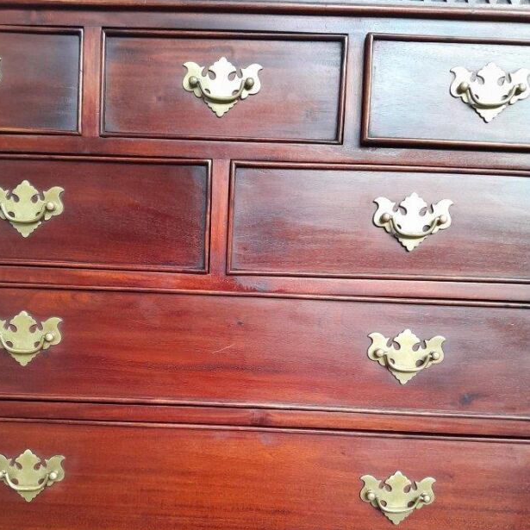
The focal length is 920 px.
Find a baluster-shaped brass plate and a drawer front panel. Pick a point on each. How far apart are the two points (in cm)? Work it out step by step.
Baluster-shaped brass plate: pixel (221, 84), depth ≈ 122.6 cm
Drawer front panel: pixel (252, 117), depth ≈ 123.7 cm
Offset across the image ≈ 5.8 cm
Depth offset = 123.7 - 122.6 = 1.1 cm
Total distance = sqrt(offset across the image^2 + depth offset^2) = sqrt(5.8^2 + 1.1^2) = 5.9 cm
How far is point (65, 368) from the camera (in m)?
1.274
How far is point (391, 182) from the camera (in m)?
1.244
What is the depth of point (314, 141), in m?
1.238
